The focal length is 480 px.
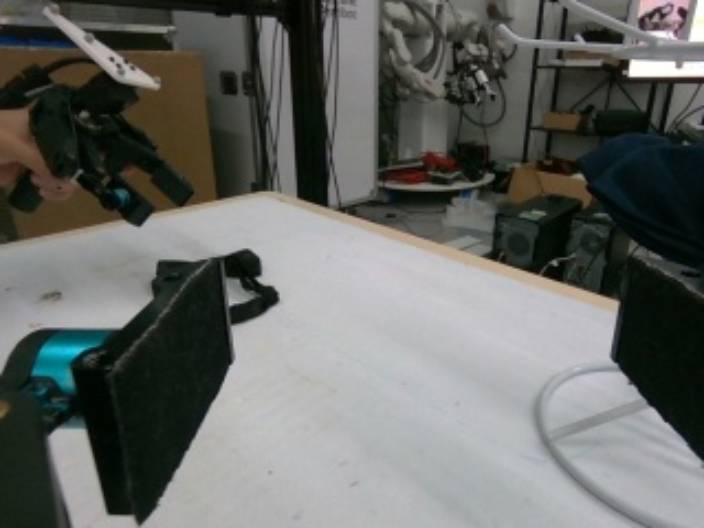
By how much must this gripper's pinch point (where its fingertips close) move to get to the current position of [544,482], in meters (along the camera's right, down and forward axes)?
(0.085, 0.106, 0.128)

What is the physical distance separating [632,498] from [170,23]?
249.0 centimetres

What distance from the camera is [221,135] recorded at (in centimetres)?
249.4

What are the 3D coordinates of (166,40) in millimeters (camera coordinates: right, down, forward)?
(-807, -972, 2104)

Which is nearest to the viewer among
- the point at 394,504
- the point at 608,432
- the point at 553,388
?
the point at 394,504

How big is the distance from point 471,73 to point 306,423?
10.220 feet

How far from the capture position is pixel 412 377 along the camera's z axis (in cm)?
32.5

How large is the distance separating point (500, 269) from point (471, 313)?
0.137 meters

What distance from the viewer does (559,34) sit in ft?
9.793

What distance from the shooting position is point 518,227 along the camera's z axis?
5.362 feet

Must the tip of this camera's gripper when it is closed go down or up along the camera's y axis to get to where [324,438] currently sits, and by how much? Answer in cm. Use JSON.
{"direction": "down", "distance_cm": 9.4}

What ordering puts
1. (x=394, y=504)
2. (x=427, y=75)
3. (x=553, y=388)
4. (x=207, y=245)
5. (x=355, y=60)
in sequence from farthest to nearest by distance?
(x=427, y=75)
(x=355, y=60)
(x=207, y=245)
(x=553, y=388)
(x=394, y=504)

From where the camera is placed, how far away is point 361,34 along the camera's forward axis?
2.456 meters

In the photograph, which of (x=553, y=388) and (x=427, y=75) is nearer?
(x=553, y=388)

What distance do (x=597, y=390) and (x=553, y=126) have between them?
119.16 inches

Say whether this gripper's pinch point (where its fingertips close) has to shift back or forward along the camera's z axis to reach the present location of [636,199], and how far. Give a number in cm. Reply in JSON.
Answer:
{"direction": "forward", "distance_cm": 4.9}

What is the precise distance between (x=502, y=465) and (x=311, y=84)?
4.545ft

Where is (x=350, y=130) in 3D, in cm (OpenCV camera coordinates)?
(-0.3, -72.2, 259.8)

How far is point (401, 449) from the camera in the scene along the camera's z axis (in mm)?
264

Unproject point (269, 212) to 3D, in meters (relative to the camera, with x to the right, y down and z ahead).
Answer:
(-0.117, -0.074, 0.689)

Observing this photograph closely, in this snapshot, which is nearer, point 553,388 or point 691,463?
point 691,463

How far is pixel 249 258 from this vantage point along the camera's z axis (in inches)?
19.14

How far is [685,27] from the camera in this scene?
1.287m

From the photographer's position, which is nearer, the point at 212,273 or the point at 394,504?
the point at 212,273

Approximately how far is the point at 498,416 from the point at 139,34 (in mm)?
2255

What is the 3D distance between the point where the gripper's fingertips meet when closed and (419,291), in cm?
33.7

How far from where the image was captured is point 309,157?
1565 mm
